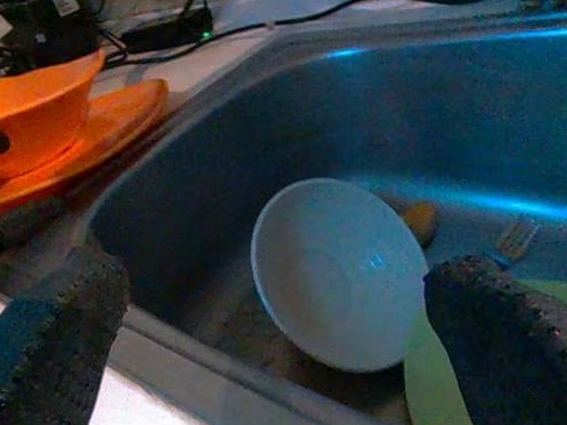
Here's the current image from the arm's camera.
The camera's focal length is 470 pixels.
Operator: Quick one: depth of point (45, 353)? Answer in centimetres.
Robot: 6.5 cm.
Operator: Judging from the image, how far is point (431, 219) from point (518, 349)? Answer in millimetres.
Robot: 399 mm.
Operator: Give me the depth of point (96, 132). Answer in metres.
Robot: 0.412 m.
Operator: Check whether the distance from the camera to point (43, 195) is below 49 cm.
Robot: Yes.
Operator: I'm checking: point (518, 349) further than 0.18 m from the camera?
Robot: No.
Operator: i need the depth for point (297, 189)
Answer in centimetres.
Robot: 39.9 cm.
